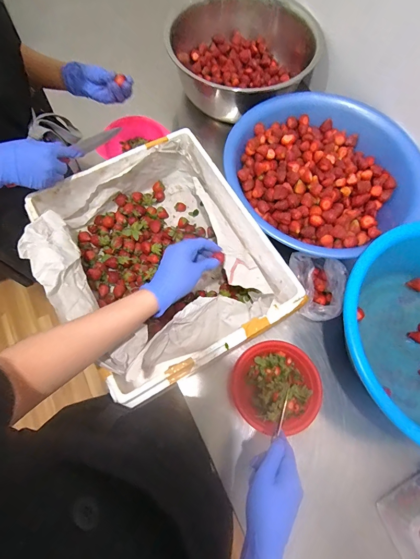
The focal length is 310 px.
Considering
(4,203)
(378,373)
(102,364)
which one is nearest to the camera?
(102,364)

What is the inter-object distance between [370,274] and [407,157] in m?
0.258

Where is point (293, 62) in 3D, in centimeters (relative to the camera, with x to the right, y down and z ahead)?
(21.3, -55.2, 79.4)

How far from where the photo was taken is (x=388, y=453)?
1.869 feet

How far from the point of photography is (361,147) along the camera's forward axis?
0.722 m

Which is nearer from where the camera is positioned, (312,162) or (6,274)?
(312,162)

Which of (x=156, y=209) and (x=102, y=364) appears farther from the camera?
(x=156, y=209)

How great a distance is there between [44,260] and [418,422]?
28.24 inches

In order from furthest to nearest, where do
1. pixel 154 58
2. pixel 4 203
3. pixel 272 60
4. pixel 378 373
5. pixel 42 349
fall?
1. pixel 154 58
2. pixel 4 203
3. pixel 272 60
4. pixel 378 373
5. pixel 42 349

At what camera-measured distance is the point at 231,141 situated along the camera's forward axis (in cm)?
66.9

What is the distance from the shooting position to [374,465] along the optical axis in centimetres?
56.0

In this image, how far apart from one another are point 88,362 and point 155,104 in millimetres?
1223

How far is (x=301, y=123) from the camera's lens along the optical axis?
696 millimetres

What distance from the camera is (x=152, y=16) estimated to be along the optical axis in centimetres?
111.1

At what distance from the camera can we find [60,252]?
0.527 metres

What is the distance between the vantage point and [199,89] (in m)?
0.766

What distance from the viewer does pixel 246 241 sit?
2.034 ft

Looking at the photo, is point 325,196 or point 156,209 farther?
point 156,209

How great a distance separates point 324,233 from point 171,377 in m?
0.391

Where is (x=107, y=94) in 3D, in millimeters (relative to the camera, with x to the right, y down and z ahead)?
(-195, -354, 596)

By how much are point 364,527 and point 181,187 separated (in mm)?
741

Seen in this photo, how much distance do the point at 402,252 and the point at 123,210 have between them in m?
0.593

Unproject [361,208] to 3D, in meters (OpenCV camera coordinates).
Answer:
(0.336, -0.158, 0.692)
